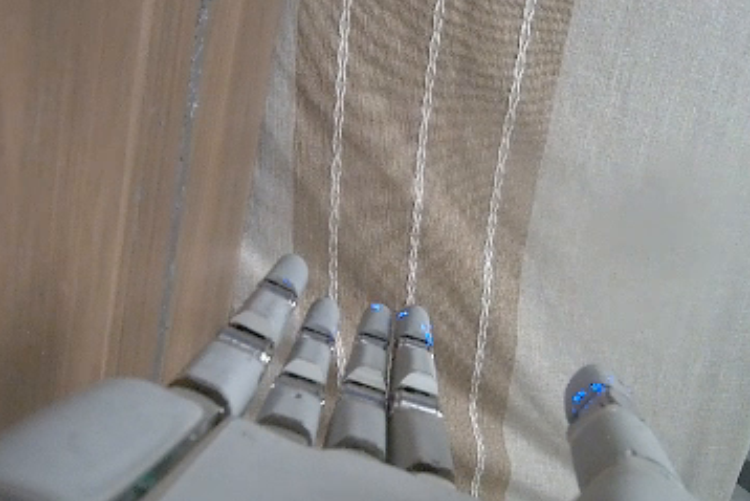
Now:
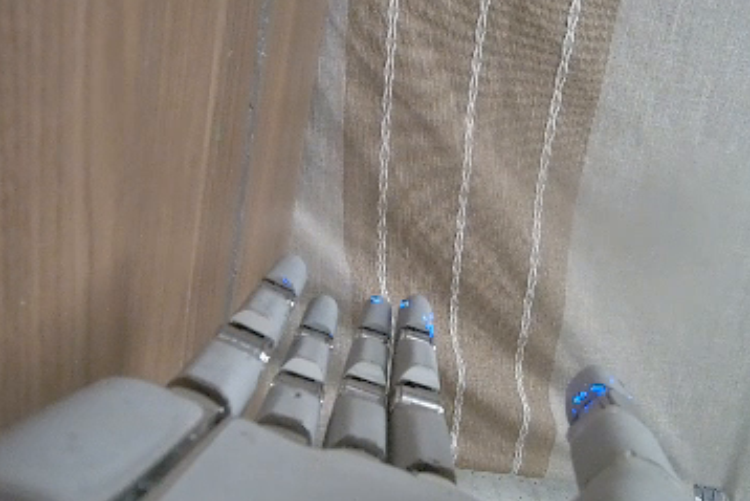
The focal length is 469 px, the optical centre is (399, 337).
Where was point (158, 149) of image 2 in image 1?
[56, 223]
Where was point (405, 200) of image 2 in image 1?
[355, 239]
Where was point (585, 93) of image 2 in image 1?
[533, 138]
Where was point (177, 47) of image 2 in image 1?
[79, 114]
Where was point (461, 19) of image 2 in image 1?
[412, 65]
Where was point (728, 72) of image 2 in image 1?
[664, 124]
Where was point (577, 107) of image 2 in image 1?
[525, 155]
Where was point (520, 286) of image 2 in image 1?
[473, 328]
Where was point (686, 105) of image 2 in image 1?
[627, 155]
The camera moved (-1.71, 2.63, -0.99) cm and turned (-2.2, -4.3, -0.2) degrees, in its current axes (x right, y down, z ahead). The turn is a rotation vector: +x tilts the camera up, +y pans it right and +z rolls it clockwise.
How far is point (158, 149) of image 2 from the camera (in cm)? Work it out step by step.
Match in image 1: (56, 223)
Lens distortion: small, but non-square pixels can throw off triangulation
Depth ≈ 20.7 cm
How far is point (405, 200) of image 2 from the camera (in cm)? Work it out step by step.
Match in image 1: (355, 239)
Lens distortion: small, but non-square pixels can throw off triangulation
Depth ≈ 60.5 cm
